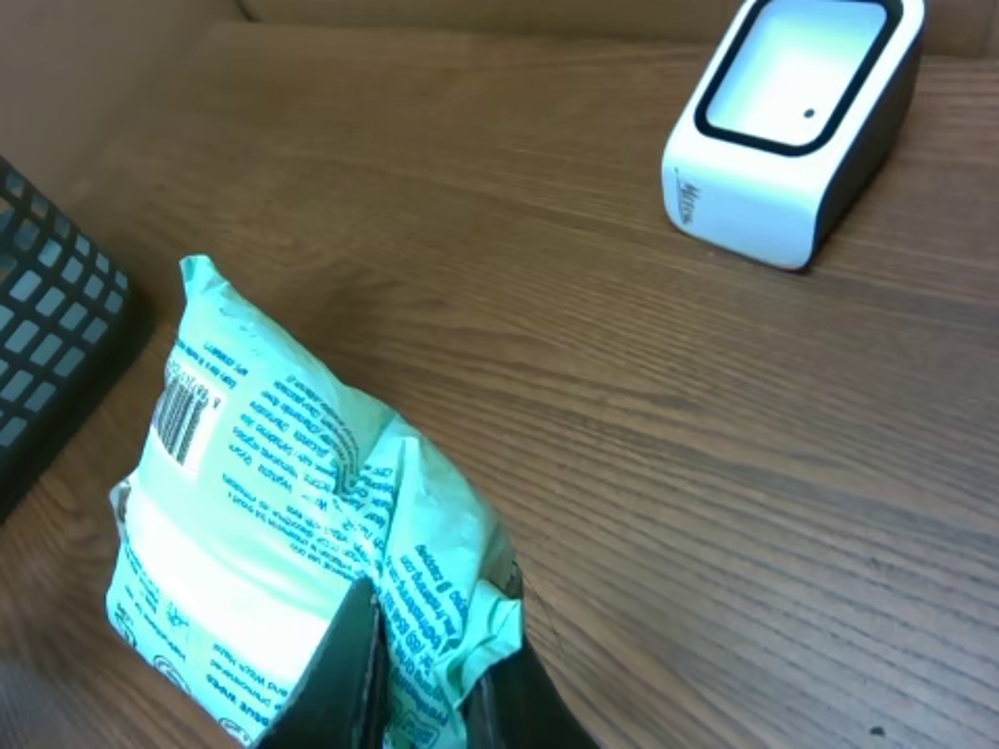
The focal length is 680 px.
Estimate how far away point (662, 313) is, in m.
0.391
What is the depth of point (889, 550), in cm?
28.5
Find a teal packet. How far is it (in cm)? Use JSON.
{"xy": [290, 496], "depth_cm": 10.4}
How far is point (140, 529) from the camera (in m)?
0.123
